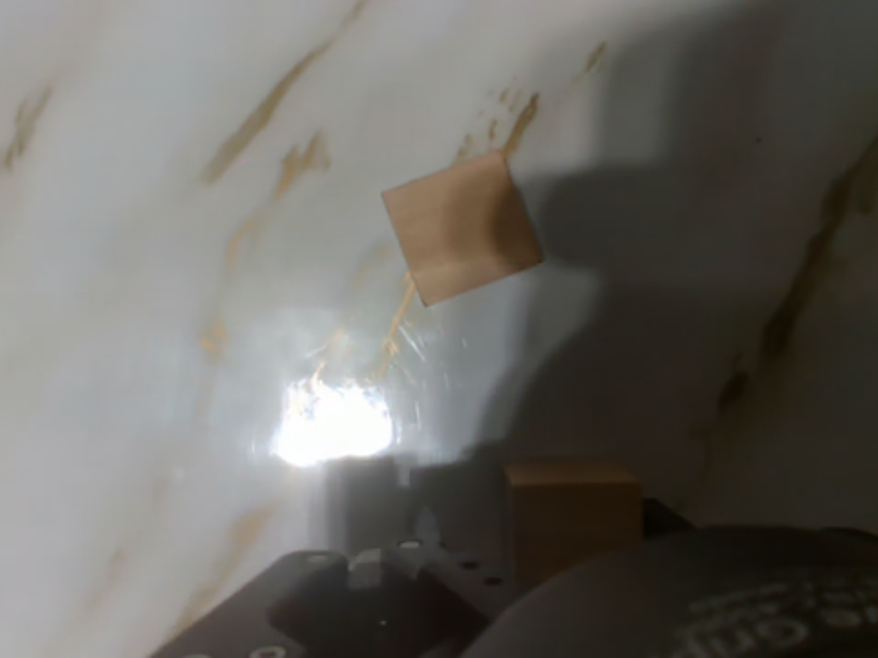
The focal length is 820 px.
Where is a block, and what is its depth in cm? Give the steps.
Pixel: (463, 229)
Endpoints: (403, 250), (521, 205)
Span in pixels = sqrt((521 - 403)^2 + (250 - 205)^2) = 126 px
True span ≈ 2.9 cm
Distance from the camera = focal length * true span / span in pixels = 820 * 2.9 / 126 = 18.9 cm
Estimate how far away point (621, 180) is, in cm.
22.2
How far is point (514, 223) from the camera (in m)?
0.193
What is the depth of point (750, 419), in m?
0.222
